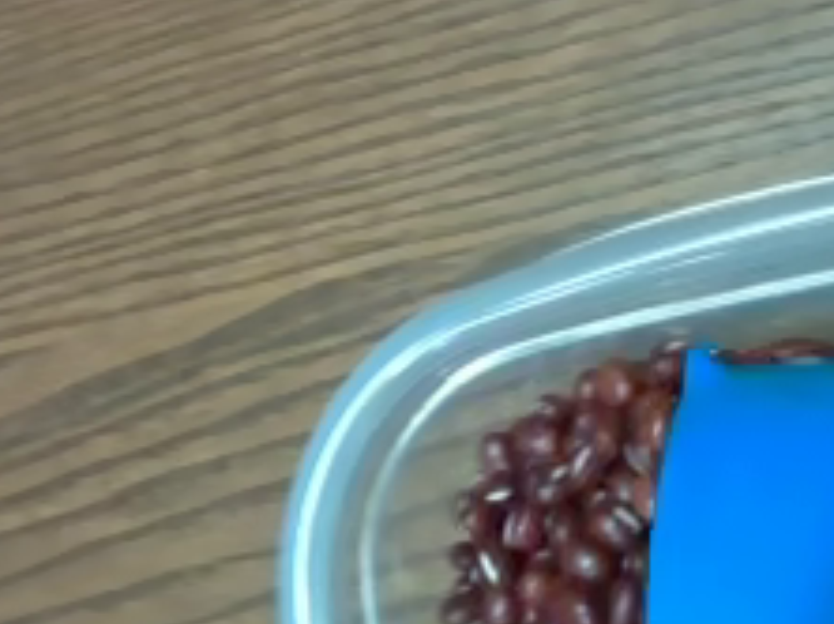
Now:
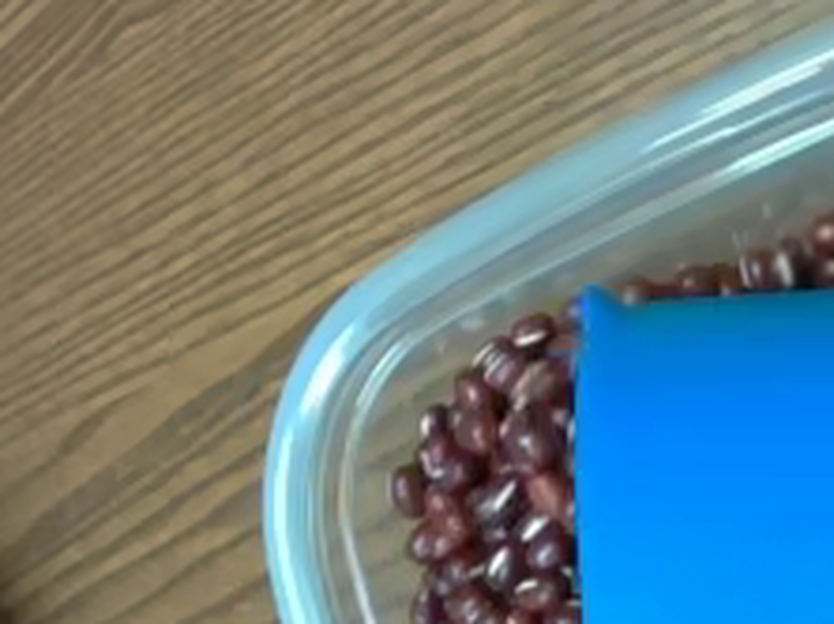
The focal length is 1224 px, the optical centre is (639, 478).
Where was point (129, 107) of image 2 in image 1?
[97, 37]
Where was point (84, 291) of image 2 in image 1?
out of view
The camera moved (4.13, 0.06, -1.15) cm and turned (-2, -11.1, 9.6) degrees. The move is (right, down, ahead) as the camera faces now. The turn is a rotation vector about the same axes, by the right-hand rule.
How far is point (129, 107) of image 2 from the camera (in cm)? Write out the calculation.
Same point in image 1: (97, 37)
Lens distortion: small
Corrected for the turn = (97, 37) rotated by (2, 11.1, -9.6) degrees = (292, 93)
Shift in x = 292 − 129 = 163 px
Pixels from centre = 292 − 639 = -347 px
Depth = (focal length × move right − pixels from centre × move ahead) / shift = (1224 × 4.13 − (-347) × (-1.15)) / 163 = (5055.12 − 399.05) / 163 = 4656.07 / 163 = 28.6 cm
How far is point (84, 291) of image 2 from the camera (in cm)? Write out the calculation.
Same point in image 1: out of view, so can't triangulate
Depth ≈ 29.6 cm
